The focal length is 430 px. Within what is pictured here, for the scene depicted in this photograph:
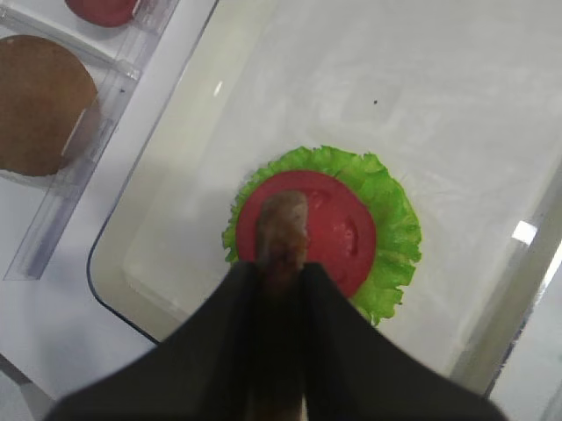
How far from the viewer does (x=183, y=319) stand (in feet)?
0.982

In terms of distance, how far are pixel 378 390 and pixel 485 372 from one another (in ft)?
0.692

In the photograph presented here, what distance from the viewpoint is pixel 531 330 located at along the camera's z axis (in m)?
0.239

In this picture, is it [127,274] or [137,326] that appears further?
[127,274]

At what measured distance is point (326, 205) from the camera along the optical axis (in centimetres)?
25.0

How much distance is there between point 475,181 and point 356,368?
8.49 inches

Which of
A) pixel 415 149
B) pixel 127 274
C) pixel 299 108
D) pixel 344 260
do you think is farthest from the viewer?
pixel 127 274

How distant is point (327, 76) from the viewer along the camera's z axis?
0.290m

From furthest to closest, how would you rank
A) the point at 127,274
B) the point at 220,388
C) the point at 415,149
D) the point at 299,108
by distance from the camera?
the point at 127,274
the point at 299,108
the point at 415,149
the point at 220,388

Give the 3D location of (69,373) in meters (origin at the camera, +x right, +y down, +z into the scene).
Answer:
(-0.160, 0.132, 0.323)

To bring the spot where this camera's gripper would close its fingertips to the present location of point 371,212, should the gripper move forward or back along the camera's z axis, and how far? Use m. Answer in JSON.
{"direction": "forward", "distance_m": 0.127}

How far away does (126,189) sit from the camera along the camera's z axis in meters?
0.298

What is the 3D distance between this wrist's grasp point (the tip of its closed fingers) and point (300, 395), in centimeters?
2.9

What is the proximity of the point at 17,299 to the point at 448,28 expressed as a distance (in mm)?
376

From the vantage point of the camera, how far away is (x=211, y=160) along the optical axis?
307 mm

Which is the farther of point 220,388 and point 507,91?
point 507,91

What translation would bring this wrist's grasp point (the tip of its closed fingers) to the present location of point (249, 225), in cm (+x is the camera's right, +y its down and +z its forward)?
(-2.0, -0.8, 13.6)

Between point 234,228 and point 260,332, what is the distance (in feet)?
0.517

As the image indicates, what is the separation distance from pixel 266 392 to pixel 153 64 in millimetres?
291

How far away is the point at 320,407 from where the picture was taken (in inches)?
3.30

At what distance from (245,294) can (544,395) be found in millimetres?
219

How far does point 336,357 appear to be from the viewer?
7.2cm

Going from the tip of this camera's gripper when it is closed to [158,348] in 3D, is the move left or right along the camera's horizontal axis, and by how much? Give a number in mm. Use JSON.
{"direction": "left", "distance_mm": 21}

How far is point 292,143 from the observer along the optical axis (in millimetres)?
290

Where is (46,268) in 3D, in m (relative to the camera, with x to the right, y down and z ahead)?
(-0.187, 0.057, 0.342)

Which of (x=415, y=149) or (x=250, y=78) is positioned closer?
(x=415, y=149)

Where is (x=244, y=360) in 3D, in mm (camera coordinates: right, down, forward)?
(-8, 36, 93)
